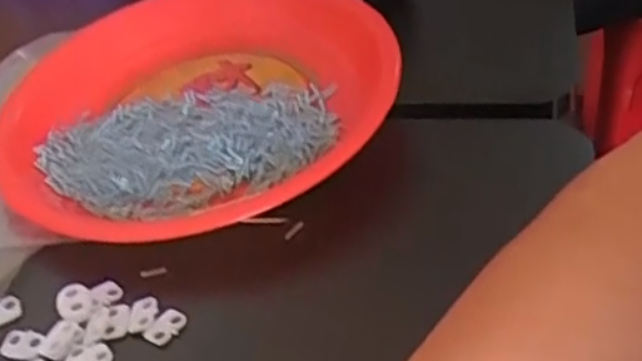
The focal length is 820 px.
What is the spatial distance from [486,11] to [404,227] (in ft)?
0.650

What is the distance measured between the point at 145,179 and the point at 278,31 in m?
0.126

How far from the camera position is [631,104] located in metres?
1.287

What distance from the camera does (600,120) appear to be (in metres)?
1.302

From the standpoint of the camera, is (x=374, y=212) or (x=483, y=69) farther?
(x=483, y=69)

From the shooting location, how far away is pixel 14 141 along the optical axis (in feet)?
1.524

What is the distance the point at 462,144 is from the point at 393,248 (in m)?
0.074

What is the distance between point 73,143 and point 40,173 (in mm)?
27

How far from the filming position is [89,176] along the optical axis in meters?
0.450

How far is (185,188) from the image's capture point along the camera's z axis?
1.434 ft

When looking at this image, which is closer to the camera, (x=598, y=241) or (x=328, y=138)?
(x=598, y=241)

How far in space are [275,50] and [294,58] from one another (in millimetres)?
14

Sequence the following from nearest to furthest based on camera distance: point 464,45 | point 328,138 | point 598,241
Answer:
point 598,241, point 328,138, point 464,45

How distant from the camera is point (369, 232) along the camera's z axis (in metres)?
0.477

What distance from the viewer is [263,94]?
48.0 centimetres

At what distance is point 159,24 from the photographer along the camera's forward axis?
1.730 ft

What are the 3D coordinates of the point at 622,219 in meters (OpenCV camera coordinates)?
(0.104, 0.014, 0.275)

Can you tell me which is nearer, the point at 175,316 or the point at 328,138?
the point at 175,316

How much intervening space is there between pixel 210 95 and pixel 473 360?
0.937 feet

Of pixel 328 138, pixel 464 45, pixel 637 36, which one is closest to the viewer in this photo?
pixel 328 138

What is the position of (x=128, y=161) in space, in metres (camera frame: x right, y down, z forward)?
(-0.104, -0.011, 0.454)

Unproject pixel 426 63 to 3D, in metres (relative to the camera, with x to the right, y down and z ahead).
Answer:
(0.084, -0.094, 0.648)

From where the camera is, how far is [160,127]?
0.470 meters
